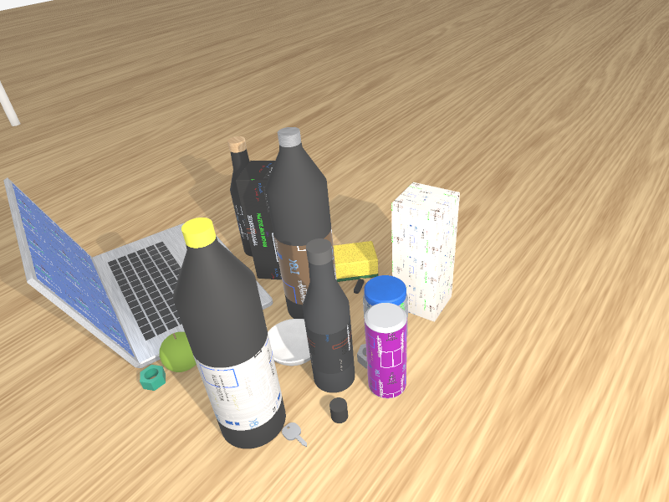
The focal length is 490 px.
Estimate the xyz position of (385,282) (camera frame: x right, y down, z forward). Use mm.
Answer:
(74, 46, 716)

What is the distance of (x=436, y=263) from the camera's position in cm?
71.0

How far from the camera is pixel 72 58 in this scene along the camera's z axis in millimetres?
2447

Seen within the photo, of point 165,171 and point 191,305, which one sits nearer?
point 191,305

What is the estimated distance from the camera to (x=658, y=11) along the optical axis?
89.83 inches

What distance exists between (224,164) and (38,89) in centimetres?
126.6

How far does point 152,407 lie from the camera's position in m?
0.69

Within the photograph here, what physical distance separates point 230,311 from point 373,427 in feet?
0.88

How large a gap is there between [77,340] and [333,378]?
448 millimetres

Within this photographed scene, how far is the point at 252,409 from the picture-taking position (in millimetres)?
581

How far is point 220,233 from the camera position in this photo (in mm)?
1039

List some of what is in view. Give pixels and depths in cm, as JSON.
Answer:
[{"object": "can", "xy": [386, 349], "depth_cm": 60.6}, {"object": "bottle", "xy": [328, 322], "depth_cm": 60.3}, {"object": "sponge", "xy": [355, 261], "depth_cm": 85.7}]

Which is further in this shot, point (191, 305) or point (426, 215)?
point (426, 215)

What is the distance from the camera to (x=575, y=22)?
7.352 feet

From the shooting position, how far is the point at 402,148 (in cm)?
130.4

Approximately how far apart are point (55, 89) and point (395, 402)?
2044 millimetres

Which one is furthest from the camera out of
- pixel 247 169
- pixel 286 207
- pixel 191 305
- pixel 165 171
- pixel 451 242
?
pixel 165 171

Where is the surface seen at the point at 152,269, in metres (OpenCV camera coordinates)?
(-0.345, 0.036, 0.930)
